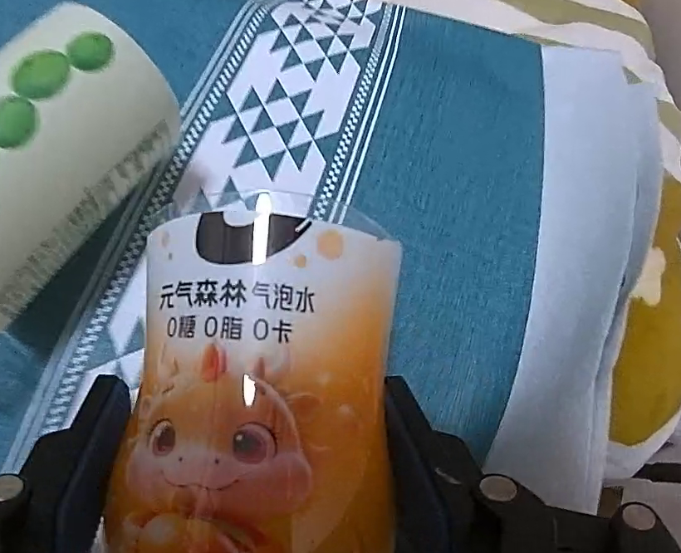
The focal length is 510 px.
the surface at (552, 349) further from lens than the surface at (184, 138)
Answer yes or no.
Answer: No
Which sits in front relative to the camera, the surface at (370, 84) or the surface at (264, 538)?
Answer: The surface at (264, 538)
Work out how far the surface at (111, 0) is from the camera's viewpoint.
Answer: 19.6 cm
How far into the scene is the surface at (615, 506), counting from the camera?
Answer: 58.4 cm
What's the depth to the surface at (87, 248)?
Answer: 15.5 cm
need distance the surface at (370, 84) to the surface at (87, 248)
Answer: 13.0 cm
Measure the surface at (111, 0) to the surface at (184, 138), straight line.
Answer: 9.4 cm
